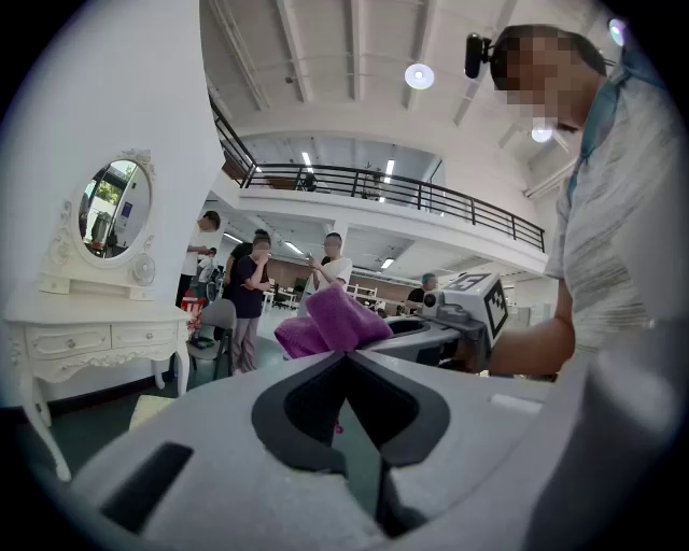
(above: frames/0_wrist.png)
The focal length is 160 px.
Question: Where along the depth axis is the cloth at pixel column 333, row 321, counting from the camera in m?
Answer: 0.12 m

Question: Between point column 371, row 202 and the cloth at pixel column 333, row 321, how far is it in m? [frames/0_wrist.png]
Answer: 3.02 m

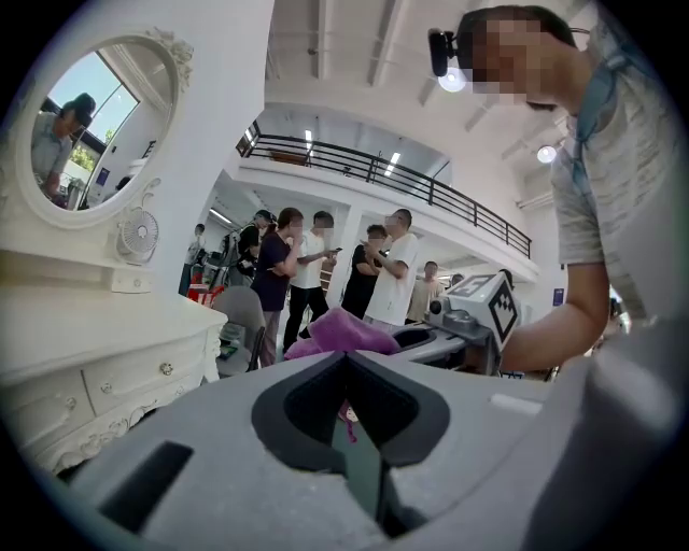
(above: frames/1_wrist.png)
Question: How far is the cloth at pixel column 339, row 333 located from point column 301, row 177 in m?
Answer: 3.04 m

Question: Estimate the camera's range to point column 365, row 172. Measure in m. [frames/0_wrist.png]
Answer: 3.13 m

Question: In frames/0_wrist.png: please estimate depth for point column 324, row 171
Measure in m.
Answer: 3.30 m

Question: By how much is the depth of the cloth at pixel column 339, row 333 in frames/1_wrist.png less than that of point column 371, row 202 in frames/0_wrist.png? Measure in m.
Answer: 2.68 m

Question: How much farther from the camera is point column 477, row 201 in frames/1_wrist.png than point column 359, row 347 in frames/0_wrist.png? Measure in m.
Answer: 3.02 m

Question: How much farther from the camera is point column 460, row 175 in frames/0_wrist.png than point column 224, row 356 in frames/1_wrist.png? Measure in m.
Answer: 2.32 m

